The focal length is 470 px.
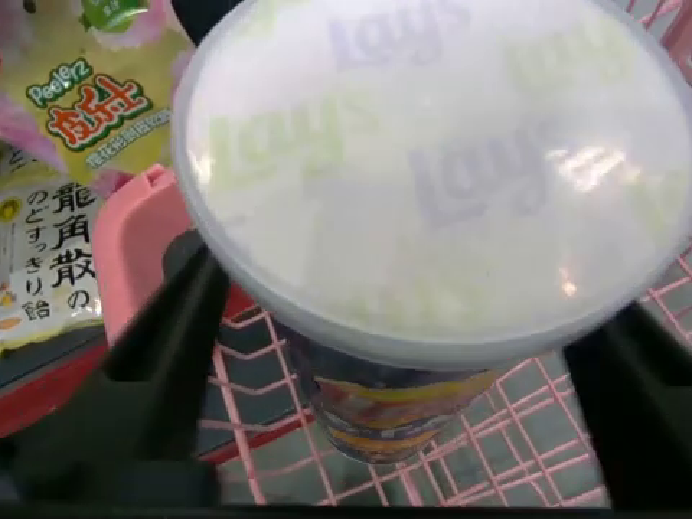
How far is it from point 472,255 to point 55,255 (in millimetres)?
467

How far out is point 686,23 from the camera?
29.2cm

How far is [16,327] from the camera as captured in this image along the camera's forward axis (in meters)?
0.422

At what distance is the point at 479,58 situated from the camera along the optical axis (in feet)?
0.240

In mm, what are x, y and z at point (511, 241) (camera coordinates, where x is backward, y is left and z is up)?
(-63, -22, 2)

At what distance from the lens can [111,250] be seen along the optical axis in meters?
0.181

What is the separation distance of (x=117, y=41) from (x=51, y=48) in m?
0.046

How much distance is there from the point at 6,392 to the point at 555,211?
504mm

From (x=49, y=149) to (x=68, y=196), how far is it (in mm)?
121

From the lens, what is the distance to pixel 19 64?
313 millimetres

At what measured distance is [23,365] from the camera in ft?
1.395

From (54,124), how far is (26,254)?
161mm

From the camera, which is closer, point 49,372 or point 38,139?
point 38,139

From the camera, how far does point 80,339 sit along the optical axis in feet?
1.380

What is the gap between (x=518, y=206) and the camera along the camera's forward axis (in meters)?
0.065

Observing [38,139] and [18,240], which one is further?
[18,240]

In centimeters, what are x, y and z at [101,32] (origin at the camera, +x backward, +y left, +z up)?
(-30.0, 15.4, 14.3)

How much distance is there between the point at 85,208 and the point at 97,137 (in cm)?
12.5

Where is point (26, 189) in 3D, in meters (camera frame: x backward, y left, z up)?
(-0.469, 0.315, 0.069)

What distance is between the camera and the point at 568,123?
2.75 inches
